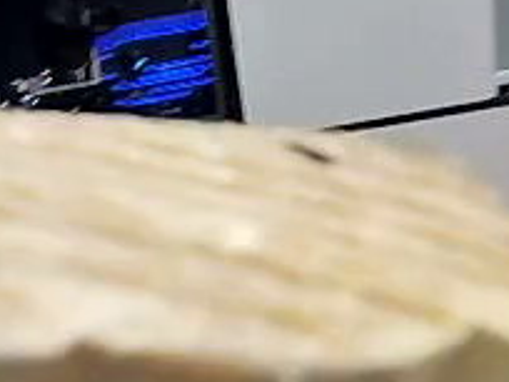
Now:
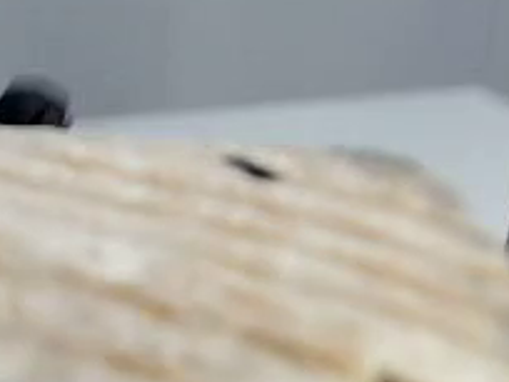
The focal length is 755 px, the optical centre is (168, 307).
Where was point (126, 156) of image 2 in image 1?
on the gripper
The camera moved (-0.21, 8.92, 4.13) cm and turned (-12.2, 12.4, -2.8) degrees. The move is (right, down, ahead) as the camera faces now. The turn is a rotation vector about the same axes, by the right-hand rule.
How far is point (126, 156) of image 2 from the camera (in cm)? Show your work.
In image 1: it moves with the camera, so can't triangulate
Estimated depth ~ 6.2 cm
